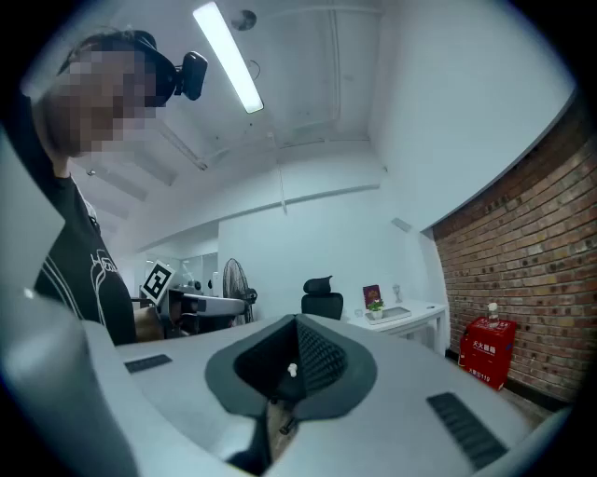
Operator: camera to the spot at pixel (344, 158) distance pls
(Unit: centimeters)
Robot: 171.0 cm
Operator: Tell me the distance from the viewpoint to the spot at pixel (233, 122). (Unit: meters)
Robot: 1.603 m
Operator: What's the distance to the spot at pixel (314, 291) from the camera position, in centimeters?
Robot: 122.2 cm
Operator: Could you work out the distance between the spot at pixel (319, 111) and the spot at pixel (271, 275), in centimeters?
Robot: 226.9 cm
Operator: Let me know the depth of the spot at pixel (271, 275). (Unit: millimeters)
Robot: 1524 mm
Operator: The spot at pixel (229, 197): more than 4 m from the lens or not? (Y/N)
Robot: N
